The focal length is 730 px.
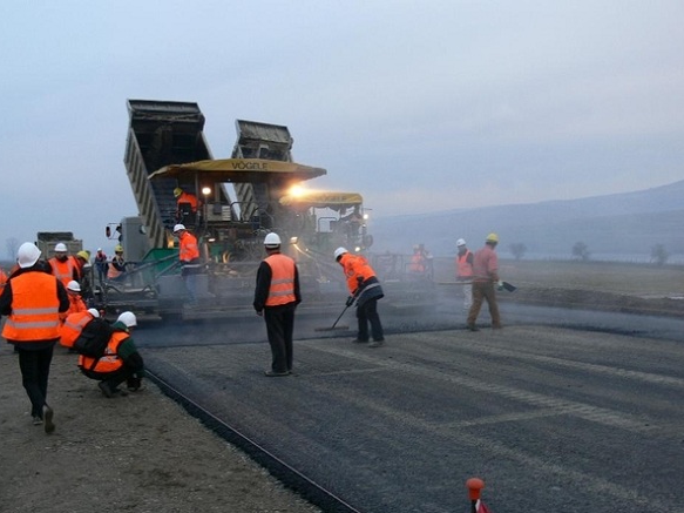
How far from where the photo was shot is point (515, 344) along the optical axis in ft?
33.8

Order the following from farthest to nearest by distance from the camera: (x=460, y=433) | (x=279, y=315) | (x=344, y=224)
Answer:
1. (x=344, y=224)
2. (x=279, y=315)
3. (x=460, y=433)

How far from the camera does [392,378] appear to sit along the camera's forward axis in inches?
311

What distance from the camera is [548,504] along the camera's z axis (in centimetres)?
412

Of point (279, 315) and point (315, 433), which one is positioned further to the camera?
point (279, 315)

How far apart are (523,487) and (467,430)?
134cm

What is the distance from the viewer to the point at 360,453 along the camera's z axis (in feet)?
16.9

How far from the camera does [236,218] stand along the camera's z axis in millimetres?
14610

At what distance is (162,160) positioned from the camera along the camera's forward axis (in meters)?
17.1

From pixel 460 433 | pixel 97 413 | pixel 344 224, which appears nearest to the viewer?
pixel 460 433

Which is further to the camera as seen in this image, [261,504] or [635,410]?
[635,410]

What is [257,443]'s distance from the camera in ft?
17.9

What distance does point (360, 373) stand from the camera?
821 centimetres

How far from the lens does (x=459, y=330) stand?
12.1 meters

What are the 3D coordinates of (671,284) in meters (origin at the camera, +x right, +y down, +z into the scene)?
(11.17, 0.95, 24.91)

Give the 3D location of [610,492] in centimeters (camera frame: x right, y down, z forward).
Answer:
(156, 137, 427)

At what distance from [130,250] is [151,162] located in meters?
2.31

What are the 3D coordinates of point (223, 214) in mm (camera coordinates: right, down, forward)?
(-2315, -825, 14224)

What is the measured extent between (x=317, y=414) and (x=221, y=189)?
9.43 metres

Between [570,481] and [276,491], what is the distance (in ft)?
5.89

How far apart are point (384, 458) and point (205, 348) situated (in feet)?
19.4

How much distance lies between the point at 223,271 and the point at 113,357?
641cm

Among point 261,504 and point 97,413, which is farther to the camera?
point 97,413
